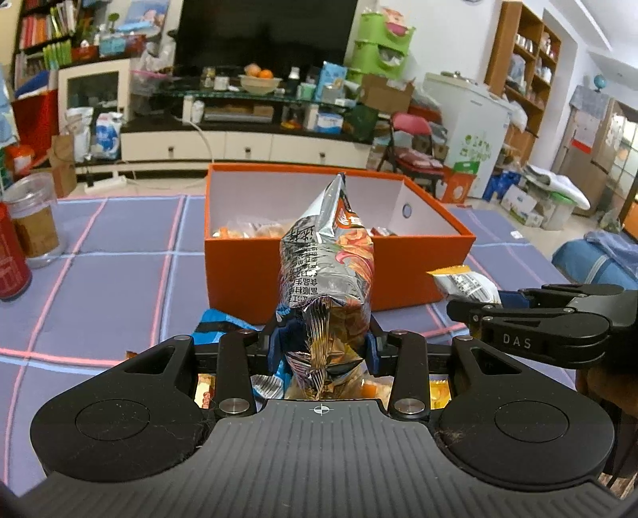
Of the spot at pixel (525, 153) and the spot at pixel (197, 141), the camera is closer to the spot at pixel (197, 141).
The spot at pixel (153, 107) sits 4.5 ft from the camera.
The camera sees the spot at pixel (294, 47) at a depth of 4.7 ft.
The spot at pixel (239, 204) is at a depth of 1.2 ft.
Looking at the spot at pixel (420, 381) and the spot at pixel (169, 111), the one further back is the spot at pixel (169, 111).
